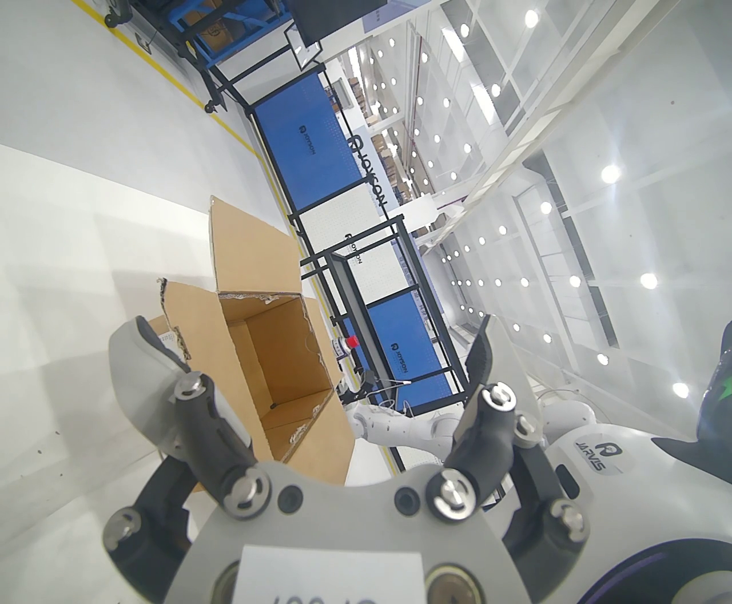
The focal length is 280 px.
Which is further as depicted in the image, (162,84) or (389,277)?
(389,277)

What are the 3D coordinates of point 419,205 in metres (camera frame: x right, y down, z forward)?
(1.231, -1.795, 4.826)

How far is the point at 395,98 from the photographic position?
16.894 feet

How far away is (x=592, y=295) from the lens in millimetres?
4366

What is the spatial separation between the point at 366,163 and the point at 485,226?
362.4cm

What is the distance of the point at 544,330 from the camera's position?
17.570 feet

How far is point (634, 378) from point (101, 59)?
6.950 meters

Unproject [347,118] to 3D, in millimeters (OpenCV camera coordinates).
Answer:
(-33, -2368, 3377)

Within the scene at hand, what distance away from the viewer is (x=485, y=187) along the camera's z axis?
4.957m

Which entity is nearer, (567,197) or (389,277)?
(389,277)

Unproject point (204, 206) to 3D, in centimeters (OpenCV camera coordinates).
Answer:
(-97.7, -67.2, 180.6)

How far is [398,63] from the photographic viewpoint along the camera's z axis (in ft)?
15.029

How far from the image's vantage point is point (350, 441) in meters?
0.570

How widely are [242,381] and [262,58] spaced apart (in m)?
3.810

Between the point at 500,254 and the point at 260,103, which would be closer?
the point at 260,103

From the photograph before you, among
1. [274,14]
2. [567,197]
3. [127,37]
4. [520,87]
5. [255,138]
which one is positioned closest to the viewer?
[127,37]

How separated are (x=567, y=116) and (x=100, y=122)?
18.452ft

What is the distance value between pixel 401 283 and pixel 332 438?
9.544ft

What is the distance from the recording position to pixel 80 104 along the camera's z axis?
111.9 cm

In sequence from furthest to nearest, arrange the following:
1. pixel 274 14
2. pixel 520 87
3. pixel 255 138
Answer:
pixel 520 87 > pixel 255 138 > pixel 274 14

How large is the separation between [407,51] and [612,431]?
5907mm

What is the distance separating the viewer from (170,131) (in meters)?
1.730

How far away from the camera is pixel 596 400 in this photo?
14.931 ft
